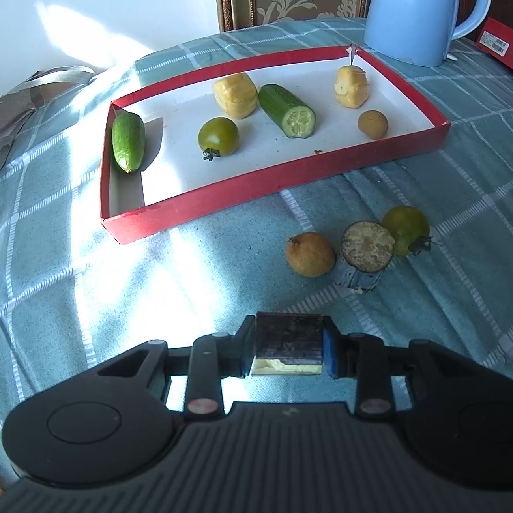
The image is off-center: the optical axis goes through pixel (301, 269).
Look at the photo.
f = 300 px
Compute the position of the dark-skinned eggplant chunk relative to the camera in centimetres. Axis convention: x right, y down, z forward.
0.0, 3.9, 12.9

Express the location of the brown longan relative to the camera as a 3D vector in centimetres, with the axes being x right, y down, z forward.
1.3, 0.2, 17.8

